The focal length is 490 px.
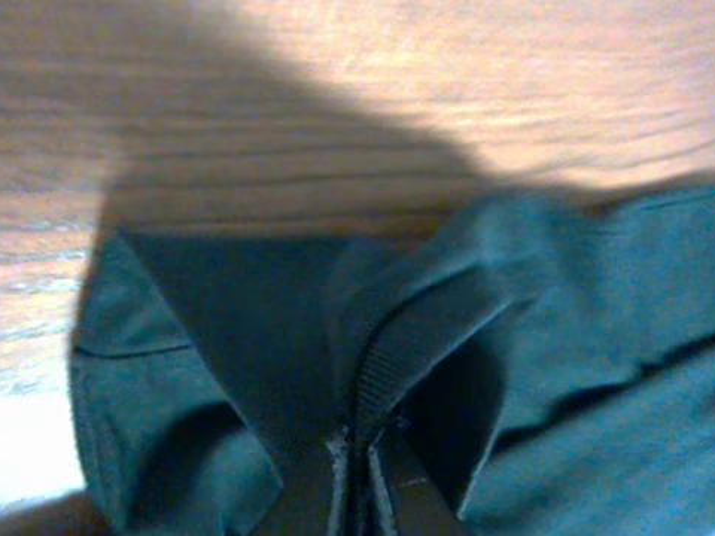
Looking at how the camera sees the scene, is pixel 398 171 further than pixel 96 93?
Yes

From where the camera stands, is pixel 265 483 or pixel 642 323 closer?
pixel 265 483

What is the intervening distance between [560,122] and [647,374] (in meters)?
0.17

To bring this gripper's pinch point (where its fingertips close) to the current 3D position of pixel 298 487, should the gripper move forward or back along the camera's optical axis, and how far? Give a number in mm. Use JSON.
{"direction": "back", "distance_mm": 31}

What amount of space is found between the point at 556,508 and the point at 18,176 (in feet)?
0.96

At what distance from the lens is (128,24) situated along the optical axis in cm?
16.3

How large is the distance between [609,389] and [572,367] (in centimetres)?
3.9

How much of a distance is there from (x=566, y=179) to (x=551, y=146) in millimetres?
22

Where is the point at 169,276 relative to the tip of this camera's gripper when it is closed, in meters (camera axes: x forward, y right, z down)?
(0.076, -0.066, -0.031)

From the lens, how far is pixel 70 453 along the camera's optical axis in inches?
6.46

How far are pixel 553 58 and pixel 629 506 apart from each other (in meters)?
0.27

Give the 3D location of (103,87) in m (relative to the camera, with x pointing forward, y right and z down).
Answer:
(0.161, -0.085, -0.061)

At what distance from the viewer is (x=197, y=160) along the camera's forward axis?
0.581 feet

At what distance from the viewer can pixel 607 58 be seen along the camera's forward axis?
281 millimetres

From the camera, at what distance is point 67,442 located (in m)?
0.16

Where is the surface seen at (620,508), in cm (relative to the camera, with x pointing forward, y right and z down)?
(29.5, 16.2, 14.8)

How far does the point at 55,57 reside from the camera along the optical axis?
0.506 ft

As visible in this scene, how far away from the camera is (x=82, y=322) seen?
0.16 meters

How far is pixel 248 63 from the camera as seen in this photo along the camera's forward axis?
0.18 meters

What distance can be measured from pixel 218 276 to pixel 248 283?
0.037ft

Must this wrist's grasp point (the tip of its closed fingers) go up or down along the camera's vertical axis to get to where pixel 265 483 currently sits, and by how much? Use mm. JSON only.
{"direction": "down", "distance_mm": 50}

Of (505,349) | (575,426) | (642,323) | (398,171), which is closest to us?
(398,171)

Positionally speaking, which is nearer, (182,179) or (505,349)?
(182,179)

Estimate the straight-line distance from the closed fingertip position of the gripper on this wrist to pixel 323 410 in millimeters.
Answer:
85

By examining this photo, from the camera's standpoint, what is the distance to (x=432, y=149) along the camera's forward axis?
8.92 inches

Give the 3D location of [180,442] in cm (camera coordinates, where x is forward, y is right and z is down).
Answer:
(17.4, -6.4, 6.3)

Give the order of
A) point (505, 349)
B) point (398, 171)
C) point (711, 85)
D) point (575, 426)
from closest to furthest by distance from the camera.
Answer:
point (398, 171)
point (505, 349)
point (575, 426)
point (711, 85)
